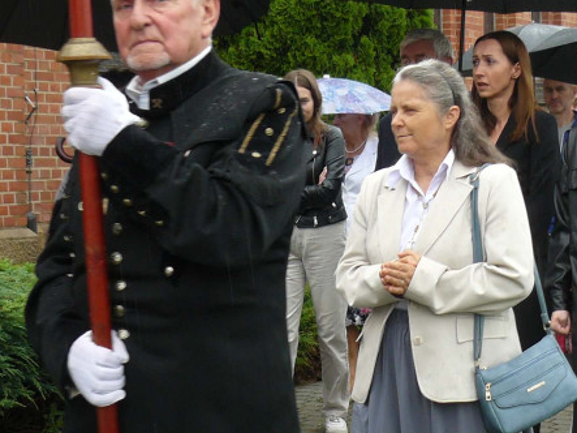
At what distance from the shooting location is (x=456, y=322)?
4.20 metres

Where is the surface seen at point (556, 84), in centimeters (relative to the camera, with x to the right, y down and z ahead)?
(192, -95, 931)

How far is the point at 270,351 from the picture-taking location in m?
2.96

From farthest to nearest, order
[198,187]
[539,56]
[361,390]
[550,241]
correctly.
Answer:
1. [539,56]
2. [550,241]
3. [361,390]
4. [198,187]

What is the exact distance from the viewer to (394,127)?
443 cm

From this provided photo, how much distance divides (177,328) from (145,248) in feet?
0.62

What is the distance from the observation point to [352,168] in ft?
27.5

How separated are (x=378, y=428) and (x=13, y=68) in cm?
768

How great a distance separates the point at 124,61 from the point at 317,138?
484cm

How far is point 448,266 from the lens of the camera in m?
4.26

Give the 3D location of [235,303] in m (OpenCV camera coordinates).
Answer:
(-0.12, 0.19, 2.90)

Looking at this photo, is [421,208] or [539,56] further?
[539,56]

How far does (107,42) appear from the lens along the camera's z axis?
4.80 meters

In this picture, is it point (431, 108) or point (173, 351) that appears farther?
point (431, 108)

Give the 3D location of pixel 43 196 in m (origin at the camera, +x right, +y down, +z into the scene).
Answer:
(-2.12, -0.17, 11.40)

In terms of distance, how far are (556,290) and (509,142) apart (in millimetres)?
1148

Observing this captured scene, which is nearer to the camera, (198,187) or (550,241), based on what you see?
(198,187)

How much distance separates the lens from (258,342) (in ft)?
9.63

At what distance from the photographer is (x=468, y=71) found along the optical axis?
892cm

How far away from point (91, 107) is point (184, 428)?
72 centimetres

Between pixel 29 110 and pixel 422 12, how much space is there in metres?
3.68

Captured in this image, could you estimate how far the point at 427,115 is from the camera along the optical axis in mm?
4359

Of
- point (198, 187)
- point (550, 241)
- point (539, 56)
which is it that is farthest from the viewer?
point (539, 56)
